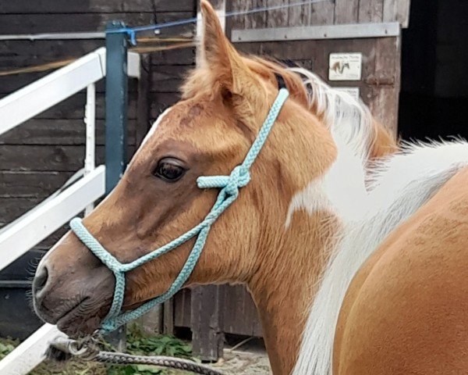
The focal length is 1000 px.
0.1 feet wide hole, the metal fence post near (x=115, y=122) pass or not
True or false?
false
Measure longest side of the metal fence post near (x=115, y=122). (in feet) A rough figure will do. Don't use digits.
four feet
